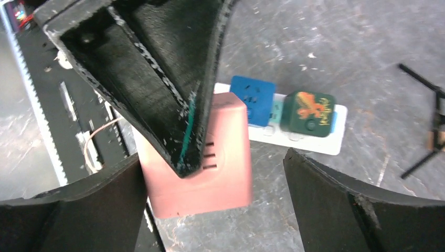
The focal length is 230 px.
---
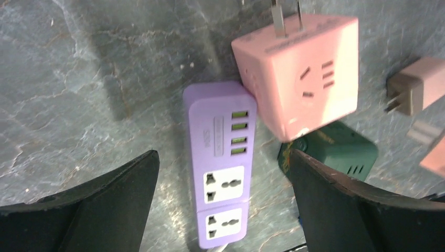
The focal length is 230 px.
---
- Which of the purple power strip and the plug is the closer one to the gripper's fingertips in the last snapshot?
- The purple power strip
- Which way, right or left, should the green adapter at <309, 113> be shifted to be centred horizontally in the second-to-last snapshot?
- Left
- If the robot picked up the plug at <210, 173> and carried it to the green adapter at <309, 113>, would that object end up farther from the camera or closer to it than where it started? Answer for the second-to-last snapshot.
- Farther
